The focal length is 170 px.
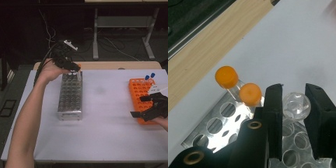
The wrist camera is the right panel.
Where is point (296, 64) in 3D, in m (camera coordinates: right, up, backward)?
(0.083, 0.037, -0.305)

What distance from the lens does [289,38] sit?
0.33m

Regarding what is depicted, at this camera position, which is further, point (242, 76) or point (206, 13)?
point (206, 13)

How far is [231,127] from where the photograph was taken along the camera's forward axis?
20.4cm

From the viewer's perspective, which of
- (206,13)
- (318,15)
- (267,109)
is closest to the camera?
(267,109)

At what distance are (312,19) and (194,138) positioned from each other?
0.30 m

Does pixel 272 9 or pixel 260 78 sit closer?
pixel 260 78

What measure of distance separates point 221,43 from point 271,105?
311 mm

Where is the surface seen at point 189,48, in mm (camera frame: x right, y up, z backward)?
(-127, 73, -375)

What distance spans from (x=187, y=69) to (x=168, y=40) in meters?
1.03

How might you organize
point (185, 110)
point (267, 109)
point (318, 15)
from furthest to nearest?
point (318, 15), point (185, 110), point (267, 109)

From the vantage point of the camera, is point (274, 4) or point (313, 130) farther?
point (274, 4)

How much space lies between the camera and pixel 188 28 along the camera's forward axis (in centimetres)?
126.9

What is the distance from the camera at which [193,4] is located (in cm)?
135.5

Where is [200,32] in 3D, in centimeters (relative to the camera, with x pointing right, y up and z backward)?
(-10.8, 11.0, -38.9)

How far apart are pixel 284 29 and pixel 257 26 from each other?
0.06 m

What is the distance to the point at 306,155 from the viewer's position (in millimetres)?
179

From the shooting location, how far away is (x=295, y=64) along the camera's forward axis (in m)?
0.30

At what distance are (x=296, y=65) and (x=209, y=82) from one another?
0.16 m

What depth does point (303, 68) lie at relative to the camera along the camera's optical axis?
300mm

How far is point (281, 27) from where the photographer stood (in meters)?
0.34

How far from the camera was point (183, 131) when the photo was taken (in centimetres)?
28.7

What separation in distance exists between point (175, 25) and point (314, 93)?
139.2cm
